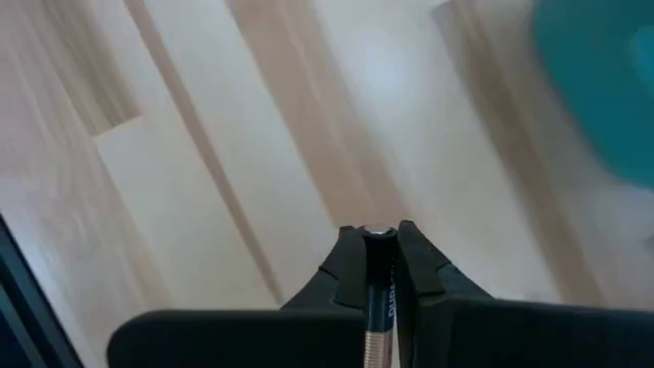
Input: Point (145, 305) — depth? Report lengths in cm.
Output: 16.2 centimeters
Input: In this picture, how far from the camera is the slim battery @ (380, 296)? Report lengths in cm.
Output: 8.0 centimeters
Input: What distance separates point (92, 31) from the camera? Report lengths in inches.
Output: 6.1 inches
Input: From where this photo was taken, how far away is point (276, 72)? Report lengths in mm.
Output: 160 millimeters
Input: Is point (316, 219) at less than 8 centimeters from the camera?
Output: no
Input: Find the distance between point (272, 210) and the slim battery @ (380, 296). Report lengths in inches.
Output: 3.7 inches
